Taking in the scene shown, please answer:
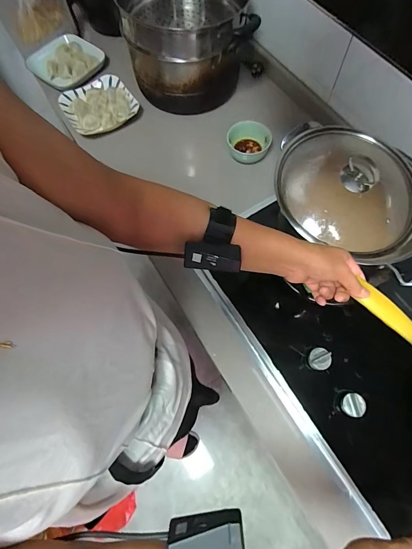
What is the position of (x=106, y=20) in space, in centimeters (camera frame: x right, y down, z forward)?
(-30.0, -76.7, 96.6)

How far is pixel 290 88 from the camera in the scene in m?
0.88

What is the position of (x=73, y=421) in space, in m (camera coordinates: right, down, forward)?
(-0.107, 0.119, 0.258)

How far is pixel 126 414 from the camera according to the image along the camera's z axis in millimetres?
316

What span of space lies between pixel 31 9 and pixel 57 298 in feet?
3.71

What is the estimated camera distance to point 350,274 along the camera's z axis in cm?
43.9

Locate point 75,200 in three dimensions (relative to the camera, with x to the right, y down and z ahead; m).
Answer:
(-0.128, -0.073, 0.314)

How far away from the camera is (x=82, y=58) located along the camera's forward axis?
93.3 centimetres

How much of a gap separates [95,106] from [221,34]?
376mm

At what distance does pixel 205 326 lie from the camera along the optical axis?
2.609 feet

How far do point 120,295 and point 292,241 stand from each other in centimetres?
23.4

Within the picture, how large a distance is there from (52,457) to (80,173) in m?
0.25

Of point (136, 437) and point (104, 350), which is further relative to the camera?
point (136, 437)

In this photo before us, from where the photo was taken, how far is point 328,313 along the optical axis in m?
0.82

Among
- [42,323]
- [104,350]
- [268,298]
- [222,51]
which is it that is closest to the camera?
[42,323]

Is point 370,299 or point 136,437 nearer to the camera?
point 136,437

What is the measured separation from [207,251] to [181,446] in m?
1.09

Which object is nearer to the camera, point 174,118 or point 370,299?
point 370,299

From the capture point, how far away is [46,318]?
261mm

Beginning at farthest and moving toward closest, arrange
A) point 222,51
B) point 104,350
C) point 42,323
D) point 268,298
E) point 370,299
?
point 268,298
point 222,51
point 370,299
point 104,350
point 42,323

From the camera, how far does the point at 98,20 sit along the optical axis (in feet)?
3.20

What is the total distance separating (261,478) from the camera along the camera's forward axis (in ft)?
4.13

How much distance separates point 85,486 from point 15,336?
14.0 cm
